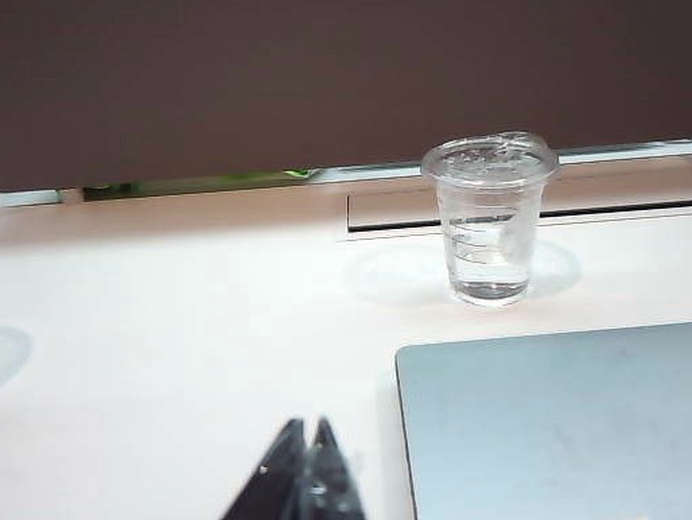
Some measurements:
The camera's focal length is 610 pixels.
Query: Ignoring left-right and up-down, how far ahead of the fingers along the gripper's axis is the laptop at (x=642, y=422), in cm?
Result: Around 15.3 cm
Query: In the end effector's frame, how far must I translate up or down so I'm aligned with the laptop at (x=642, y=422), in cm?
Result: 16.9 cm down
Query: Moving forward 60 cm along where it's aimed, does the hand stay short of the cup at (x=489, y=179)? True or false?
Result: False
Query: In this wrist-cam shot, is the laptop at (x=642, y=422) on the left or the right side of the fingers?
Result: Right
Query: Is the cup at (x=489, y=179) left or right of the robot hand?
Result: Right
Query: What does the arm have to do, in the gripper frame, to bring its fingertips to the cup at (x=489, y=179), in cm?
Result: 8.6 cm right, 10.5 cm down, 29.4 cm forward
